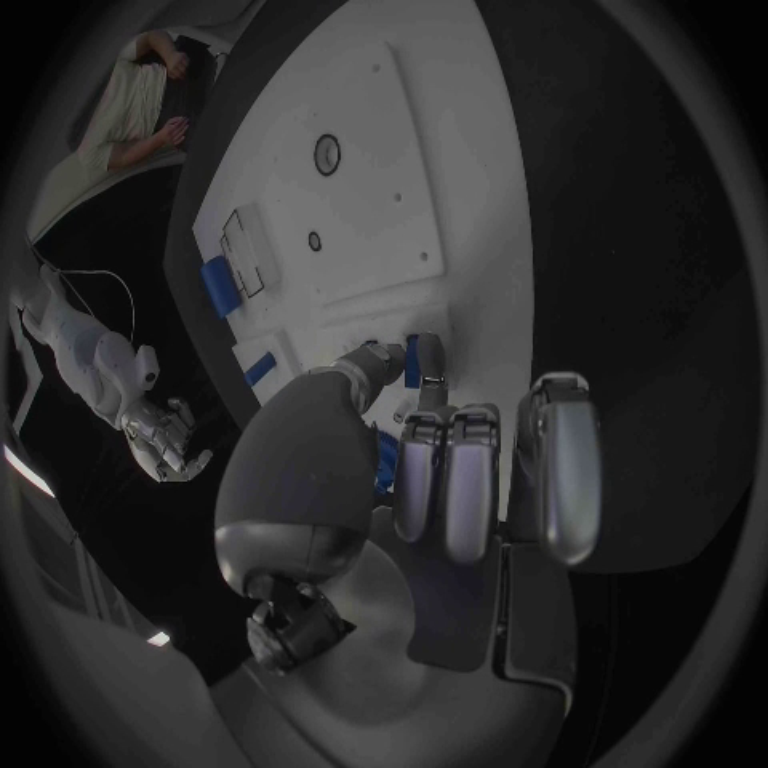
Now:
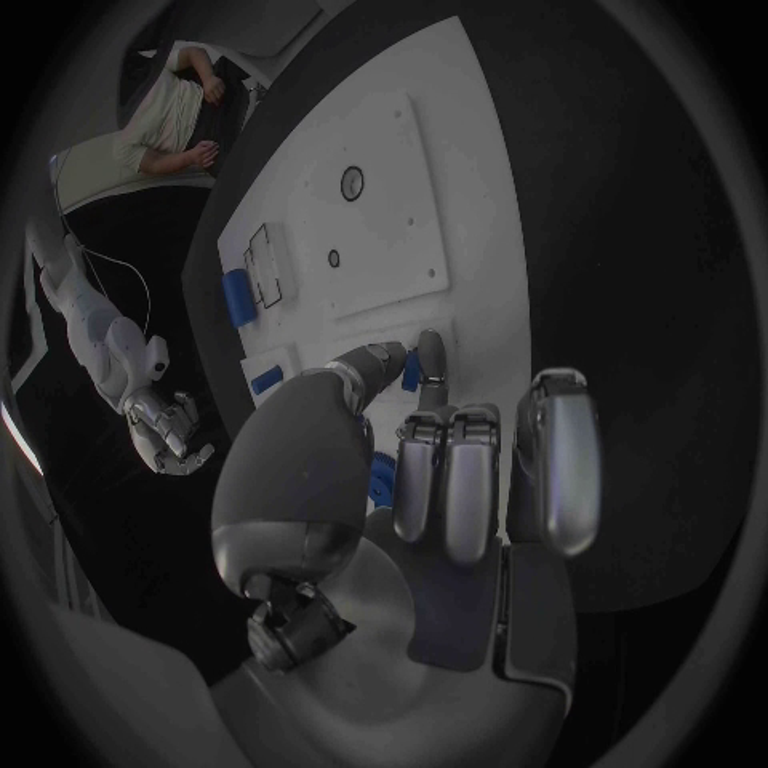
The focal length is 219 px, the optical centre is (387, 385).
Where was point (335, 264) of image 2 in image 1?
[316, 248]
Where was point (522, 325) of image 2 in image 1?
[525, 314]
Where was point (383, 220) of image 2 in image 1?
[365, 196]
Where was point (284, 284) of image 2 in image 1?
[264, 271]
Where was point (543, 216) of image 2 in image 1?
[553, 193]
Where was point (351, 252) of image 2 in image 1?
[333, 234]
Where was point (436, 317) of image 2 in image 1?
[430, 302]
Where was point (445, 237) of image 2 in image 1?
[439, 214]
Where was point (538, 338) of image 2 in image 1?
[542, 327]
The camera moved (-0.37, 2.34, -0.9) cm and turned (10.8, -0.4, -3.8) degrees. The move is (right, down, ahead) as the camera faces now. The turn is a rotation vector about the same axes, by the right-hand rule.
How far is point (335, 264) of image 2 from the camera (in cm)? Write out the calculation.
Same point in image 1: (316, 248)
Lens distortion: too large to triangulate
Depth ≈ 16.5 cm
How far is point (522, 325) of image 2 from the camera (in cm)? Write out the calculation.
Same point in image 1: (525, 314)
Lens distortion: too large to triangulate
Depth ≈ 12.1 cm
